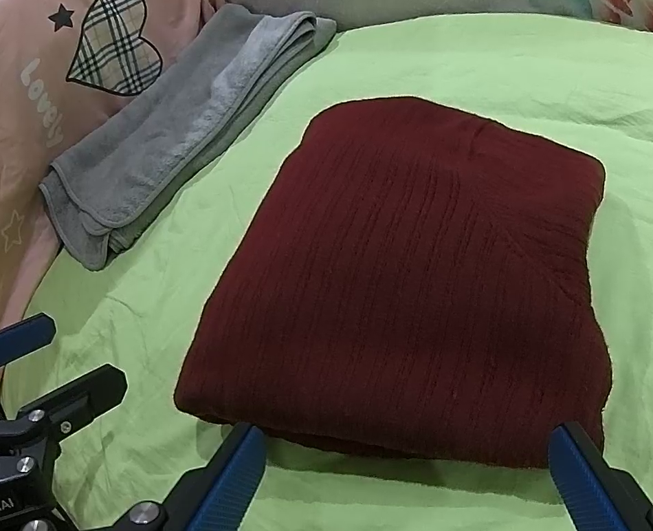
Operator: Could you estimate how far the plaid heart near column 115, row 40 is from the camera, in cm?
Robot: ~56.5 centimeters
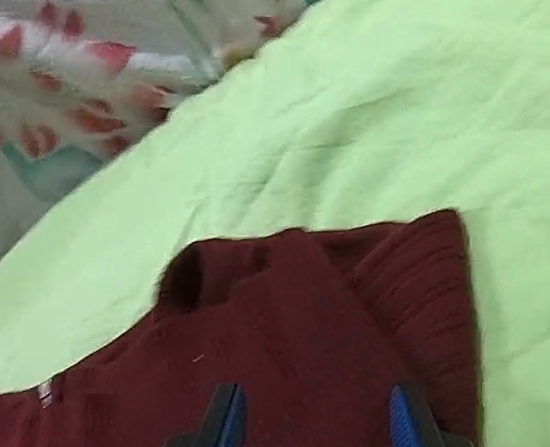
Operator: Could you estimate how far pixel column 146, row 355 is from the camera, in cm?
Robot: ~22.0 centimeters
